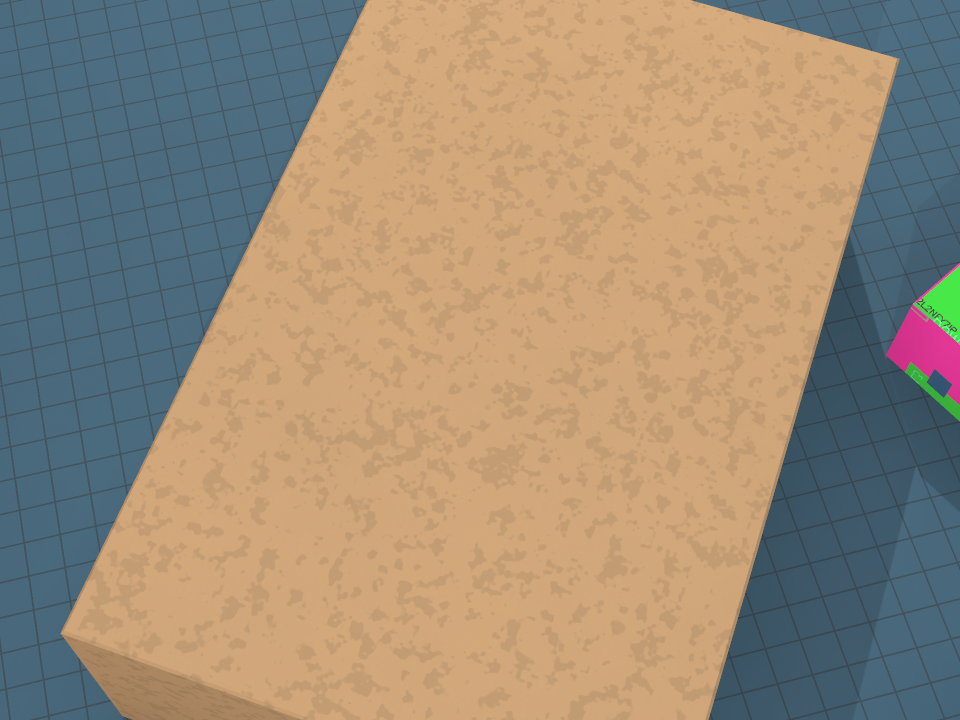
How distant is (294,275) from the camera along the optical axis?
0.447 m

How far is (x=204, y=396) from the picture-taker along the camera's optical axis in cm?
43.0

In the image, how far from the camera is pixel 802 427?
0.520m

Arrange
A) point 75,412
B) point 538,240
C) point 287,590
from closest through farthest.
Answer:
point 287,590 < point 538,240 < point 75,412

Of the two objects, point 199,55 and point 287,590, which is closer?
point 287,590

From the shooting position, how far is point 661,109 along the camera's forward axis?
473mm

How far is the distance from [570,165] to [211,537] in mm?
148

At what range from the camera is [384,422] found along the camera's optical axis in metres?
0.427

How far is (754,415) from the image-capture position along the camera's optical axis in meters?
0.429

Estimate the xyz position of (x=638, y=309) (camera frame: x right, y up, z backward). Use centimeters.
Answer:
(4.4, 1.4, -44.3)

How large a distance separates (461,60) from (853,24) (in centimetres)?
18.6

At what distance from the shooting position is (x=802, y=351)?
1.437 ft

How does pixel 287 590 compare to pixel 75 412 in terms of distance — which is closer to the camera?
pixel 287 590

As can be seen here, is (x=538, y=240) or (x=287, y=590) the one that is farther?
(x=538, y=240)

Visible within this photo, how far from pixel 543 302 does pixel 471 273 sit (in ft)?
0.072

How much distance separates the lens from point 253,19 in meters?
0.592

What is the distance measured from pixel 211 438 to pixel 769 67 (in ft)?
0.653

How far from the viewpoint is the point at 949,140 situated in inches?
22.47

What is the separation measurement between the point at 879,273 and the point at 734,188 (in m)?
0.107

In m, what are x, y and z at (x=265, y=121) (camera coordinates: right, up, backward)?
(-0.076, 0.085, -0.571)

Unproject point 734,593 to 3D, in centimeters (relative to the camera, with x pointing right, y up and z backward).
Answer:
(6.4, -5.9, -40.7)

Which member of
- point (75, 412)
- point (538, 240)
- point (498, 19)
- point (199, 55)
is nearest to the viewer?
point (538, 240)

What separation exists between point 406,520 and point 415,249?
8.1 cm
